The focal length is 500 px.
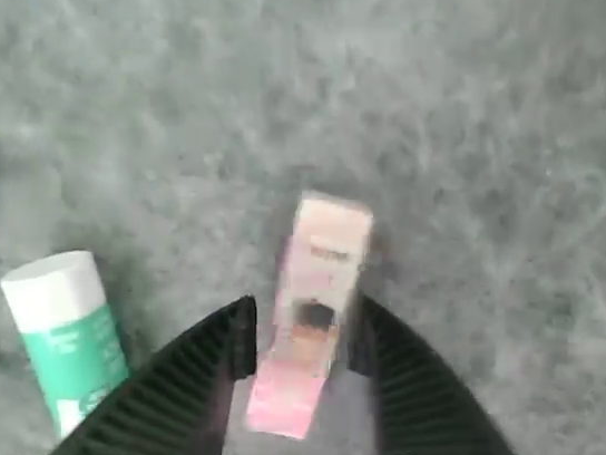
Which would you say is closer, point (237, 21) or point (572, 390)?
point (237, 21)

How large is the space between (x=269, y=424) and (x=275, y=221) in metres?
0.056

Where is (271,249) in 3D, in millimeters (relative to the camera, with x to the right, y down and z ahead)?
(-8, 6, 132)

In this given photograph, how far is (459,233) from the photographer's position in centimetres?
13.2

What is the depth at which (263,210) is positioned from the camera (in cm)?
12.9

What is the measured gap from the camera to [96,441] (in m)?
0.084

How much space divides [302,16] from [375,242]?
0.058 m

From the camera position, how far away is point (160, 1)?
0.117 m

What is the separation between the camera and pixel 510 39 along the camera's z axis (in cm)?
12.1

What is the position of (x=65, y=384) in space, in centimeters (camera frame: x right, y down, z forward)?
(-5.7, 3.8, 12.1)

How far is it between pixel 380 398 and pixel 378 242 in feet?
0.152

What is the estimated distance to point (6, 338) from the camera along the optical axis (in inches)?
5.33

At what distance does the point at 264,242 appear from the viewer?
13.1cm

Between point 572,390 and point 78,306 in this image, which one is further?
point 572,390

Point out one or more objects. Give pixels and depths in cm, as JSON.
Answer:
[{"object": "green-and-white glue stick", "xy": [65, 330], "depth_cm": 11.9}]

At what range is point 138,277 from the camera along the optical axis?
0.132 metres

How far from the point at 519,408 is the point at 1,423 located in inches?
5.82
